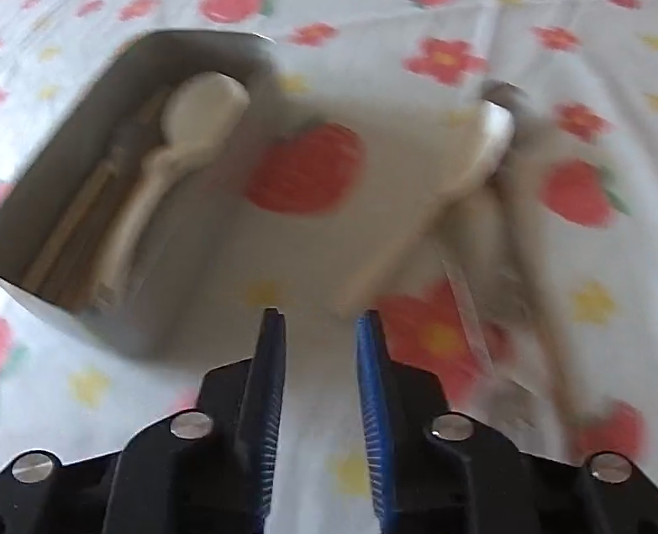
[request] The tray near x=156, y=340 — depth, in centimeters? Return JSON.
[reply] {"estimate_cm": 25.2}
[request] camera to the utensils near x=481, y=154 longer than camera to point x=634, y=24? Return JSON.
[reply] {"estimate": false}
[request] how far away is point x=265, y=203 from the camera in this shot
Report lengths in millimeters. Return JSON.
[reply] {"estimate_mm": 300}
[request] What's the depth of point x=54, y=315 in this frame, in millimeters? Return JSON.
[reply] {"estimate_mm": 230}
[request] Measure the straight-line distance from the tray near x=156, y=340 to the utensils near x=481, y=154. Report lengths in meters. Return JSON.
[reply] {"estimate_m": 0.209}
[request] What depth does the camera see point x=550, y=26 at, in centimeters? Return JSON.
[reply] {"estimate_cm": 35.6}
